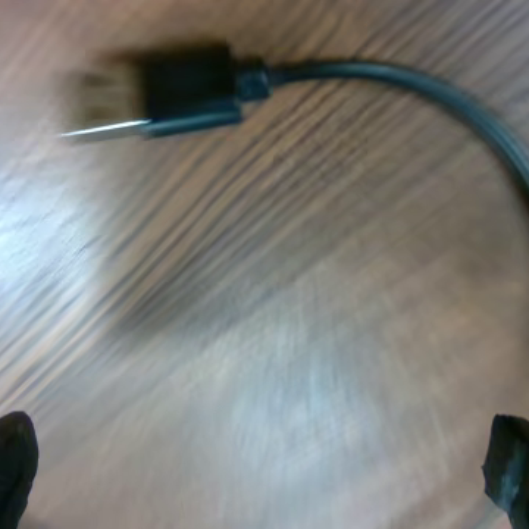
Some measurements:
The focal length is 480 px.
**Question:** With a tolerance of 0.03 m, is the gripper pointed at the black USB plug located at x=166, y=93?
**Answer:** no

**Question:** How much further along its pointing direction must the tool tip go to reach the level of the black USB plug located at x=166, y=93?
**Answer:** about 22 mm

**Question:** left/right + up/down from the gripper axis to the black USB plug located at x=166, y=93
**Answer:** left 19 mm, then up 63 mm

